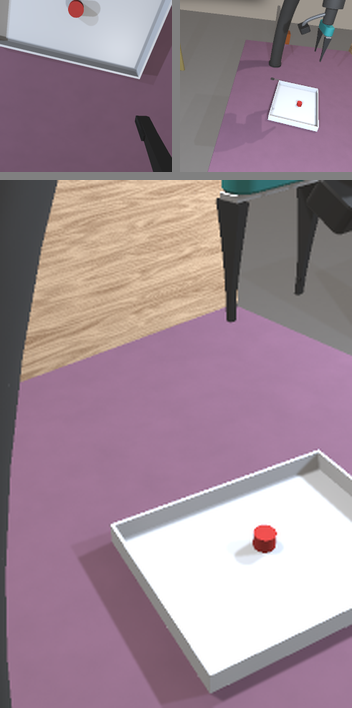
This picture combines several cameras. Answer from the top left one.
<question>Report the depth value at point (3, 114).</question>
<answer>0.495 metres</answer>
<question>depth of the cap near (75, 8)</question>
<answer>0.360 metres</answer>
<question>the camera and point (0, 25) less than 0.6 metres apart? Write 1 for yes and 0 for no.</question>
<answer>1</answer>
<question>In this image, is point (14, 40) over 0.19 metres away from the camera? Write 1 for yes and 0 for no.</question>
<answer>1</answer>
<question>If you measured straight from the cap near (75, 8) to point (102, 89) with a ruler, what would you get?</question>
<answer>0.183 metres</answer>
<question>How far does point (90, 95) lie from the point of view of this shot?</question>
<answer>0.472 metres</answer>
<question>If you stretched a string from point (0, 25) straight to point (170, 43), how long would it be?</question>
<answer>0.327 metres</answer>
